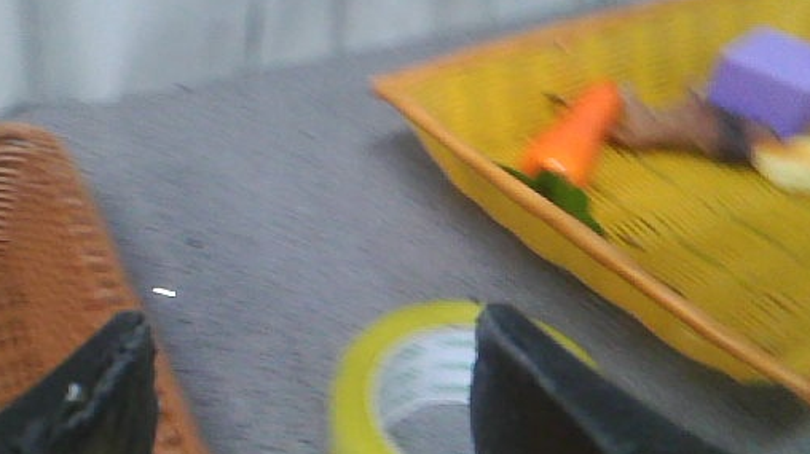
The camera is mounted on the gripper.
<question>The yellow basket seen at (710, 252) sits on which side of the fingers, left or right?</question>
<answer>Right.</answer>
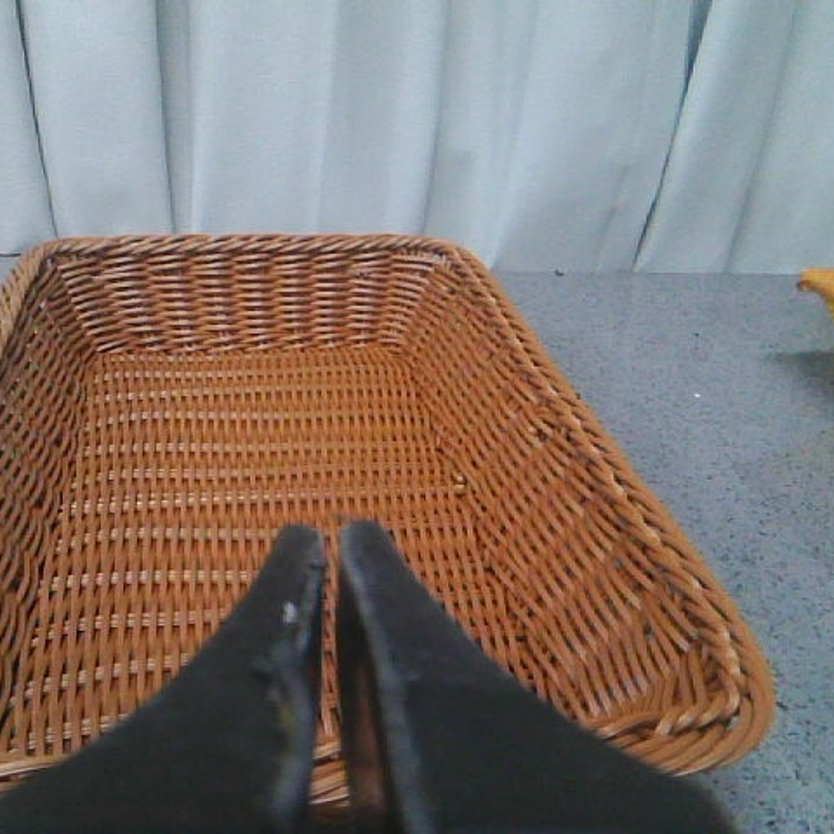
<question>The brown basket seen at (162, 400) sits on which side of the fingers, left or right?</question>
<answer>Left.</answer>
